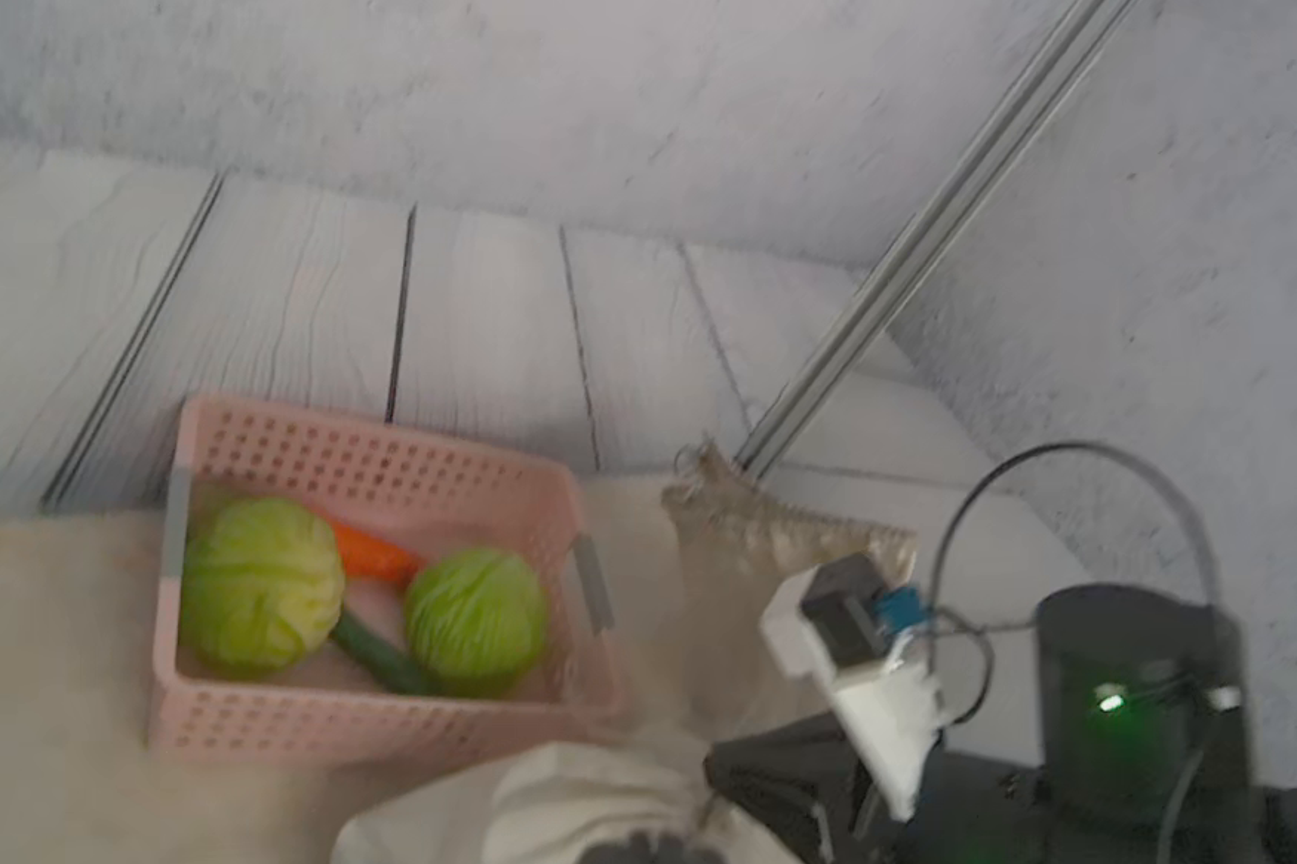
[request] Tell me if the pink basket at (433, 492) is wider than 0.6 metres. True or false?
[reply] False.
